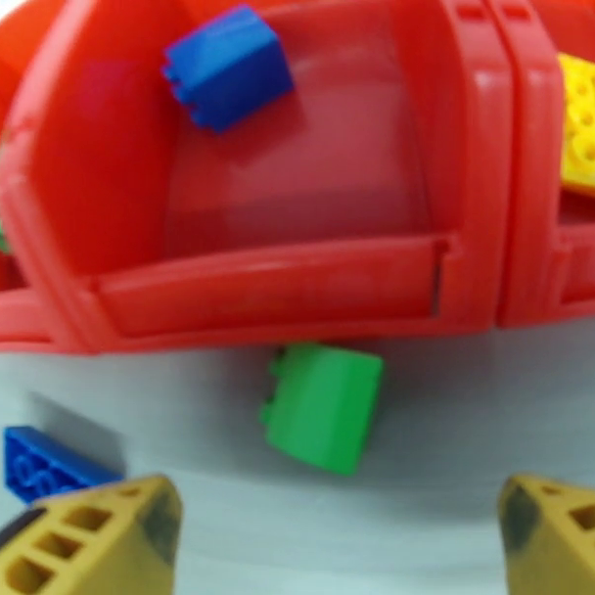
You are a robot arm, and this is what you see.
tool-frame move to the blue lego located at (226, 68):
4.4 cm left, 10.1 cm up, 9.1 cm forward.
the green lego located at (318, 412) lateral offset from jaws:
0.9 cm left.
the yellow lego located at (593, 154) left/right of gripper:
Right.
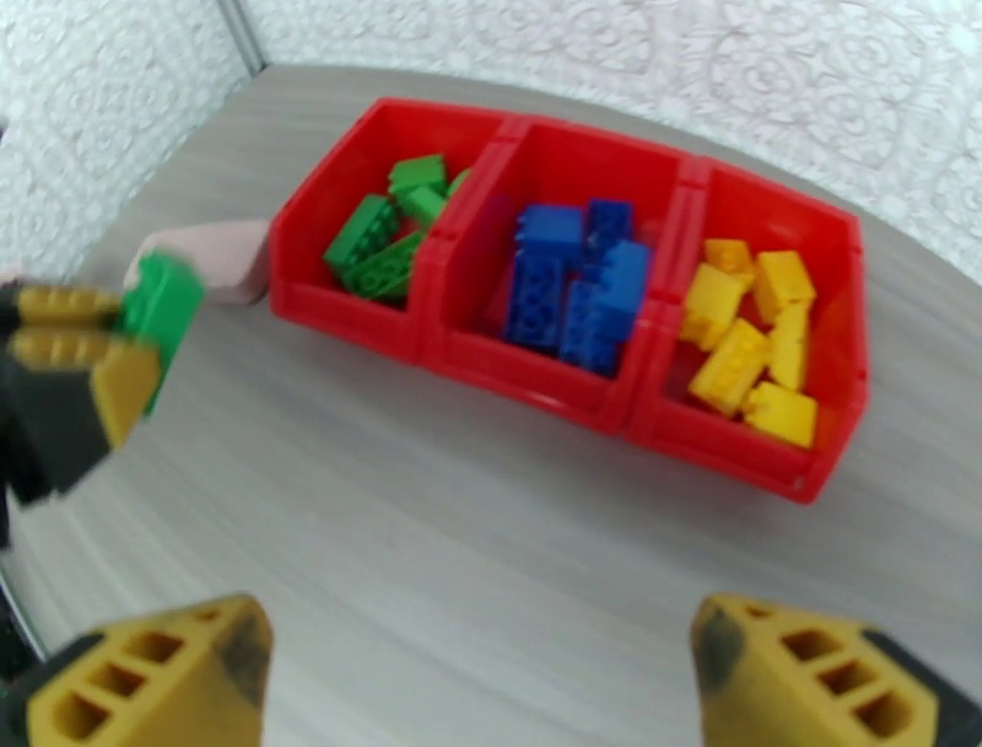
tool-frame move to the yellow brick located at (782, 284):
18.9 cm right, 0.6 cm up, 22.4 cm forward.
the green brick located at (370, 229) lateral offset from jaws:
8.5 cm left.
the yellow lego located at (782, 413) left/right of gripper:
Right.
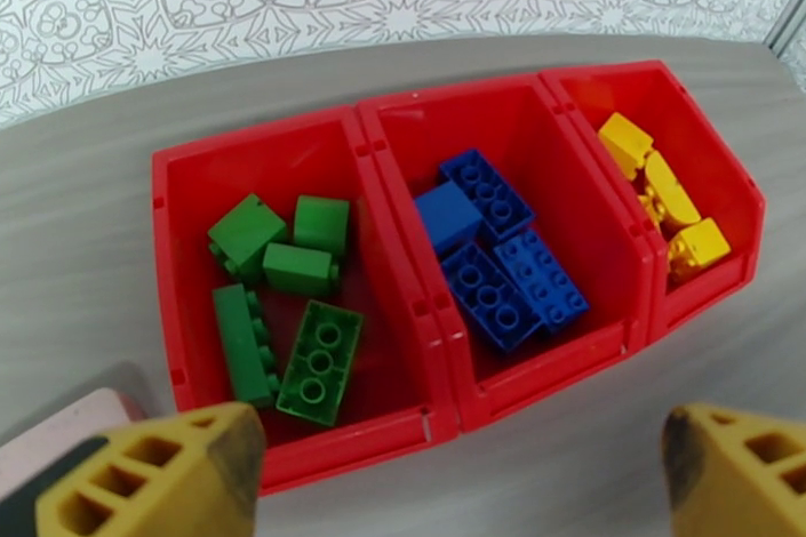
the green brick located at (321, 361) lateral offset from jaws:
7.2 cm left.
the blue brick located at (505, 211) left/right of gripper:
Right.
